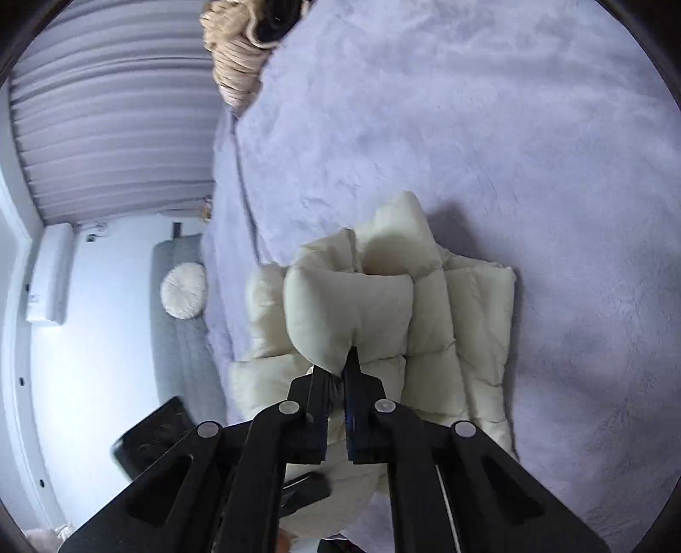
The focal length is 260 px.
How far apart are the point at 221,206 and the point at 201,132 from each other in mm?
1048

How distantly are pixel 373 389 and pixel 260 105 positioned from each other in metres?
0.668

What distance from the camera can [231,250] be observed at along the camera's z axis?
69.3cm

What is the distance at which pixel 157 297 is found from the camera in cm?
150.5

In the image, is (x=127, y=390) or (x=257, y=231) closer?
(x=257, y=231)

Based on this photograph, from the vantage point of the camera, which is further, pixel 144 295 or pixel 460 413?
pixel 144 295

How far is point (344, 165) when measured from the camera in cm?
22.4

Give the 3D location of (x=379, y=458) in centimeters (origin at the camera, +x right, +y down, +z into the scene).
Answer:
(1.3, 5.0, 6.3)

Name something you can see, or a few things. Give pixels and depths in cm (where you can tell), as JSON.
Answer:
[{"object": "round cushion", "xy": [183, 289], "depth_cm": 145.2}, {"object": "jacket", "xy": [349, 306]}]

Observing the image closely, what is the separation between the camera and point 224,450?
0.061m

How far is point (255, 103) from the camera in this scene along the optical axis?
0.539 metres

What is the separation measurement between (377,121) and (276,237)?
25.2cm

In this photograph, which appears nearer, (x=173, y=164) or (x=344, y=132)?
(x=344, y=132)

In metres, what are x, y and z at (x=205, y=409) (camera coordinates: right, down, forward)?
(-0.780, 0.733, 1.306)

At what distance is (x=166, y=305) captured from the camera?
55.32 inches

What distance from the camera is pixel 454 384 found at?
0.128 m

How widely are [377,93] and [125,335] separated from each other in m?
2.042

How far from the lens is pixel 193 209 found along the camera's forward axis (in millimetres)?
2090
